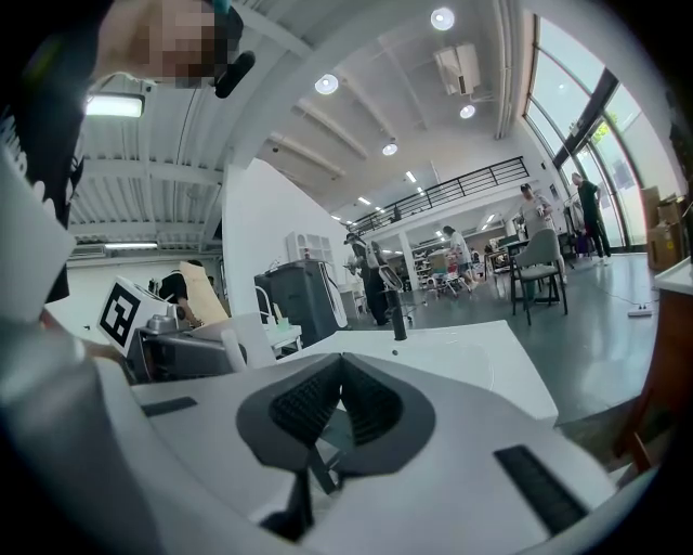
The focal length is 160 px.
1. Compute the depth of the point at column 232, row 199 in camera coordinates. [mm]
1451 millimeters.
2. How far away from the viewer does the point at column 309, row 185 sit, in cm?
701.9 centimeters.
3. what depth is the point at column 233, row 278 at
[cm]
135.1 centimeters.
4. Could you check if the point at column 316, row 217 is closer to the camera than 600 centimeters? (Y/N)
Y.
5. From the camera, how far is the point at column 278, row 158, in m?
5.137 meters.
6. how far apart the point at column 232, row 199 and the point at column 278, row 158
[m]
5.279 meters.
